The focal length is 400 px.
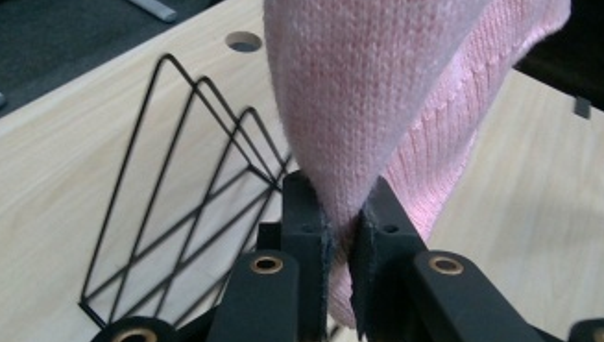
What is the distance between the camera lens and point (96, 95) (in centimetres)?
42.5

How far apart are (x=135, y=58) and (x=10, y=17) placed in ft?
4.720

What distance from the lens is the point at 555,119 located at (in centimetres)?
56.6

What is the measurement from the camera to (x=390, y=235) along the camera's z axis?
0.259 feet

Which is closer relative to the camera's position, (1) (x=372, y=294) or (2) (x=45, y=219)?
(1) (x=372, y=294)

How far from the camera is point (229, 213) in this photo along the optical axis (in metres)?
0.365

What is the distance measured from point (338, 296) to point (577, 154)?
530 millimetres

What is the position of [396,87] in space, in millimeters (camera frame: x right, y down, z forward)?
(18, -16, 78)

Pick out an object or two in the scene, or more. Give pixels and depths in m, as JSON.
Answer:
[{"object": "pinched fabric", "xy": [385, 74], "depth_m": 0.076}]

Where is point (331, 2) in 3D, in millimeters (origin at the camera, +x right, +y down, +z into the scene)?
(5, -30, 72)

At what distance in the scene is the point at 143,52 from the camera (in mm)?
485

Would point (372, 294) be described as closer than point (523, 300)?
Yes

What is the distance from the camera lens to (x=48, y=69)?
4.467ft

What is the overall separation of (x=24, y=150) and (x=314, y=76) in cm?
38.5

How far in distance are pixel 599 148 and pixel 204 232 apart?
0.529m

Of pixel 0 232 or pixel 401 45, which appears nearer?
pixel 401 45

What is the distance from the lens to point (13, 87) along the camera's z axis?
4.201 ft

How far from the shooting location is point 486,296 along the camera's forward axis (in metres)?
0.063
